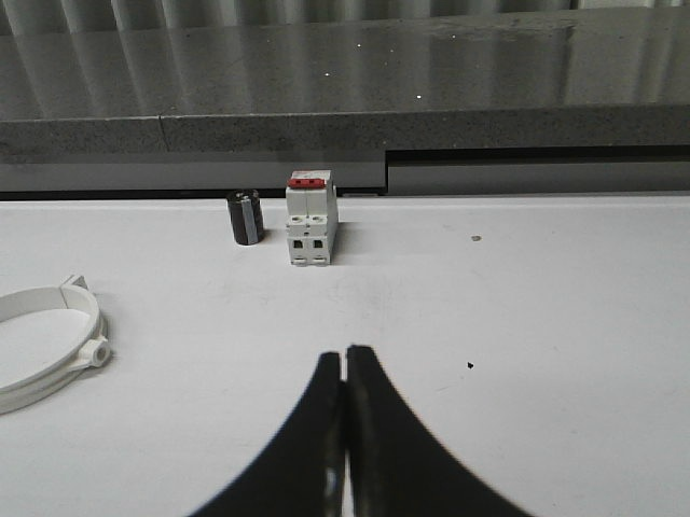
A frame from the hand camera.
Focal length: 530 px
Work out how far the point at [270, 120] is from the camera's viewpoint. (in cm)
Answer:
It's 52.6 cm away.
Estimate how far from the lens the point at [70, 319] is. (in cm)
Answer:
Roughly 42.5 cm from the viewpoint.
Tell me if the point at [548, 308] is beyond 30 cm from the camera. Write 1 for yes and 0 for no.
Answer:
1
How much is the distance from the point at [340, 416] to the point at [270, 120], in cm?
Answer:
My estimate is 47.1 cm.
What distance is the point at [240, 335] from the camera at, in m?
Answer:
The point at [240, 335] sits about 0.395 m away.
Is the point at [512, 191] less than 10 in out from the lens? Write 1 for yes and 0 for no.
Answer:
0
